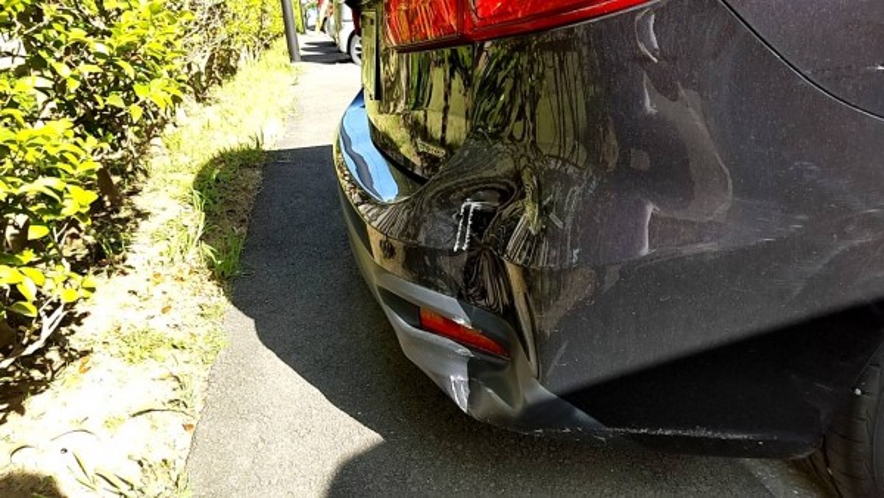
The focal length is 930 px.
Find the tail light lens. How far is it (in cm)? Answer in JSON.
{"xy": [460, 333], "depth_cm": 133.0}
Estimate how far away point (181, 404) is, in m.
1.745
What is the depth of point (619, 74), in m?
1.089
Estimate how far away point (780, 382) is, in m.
1.198
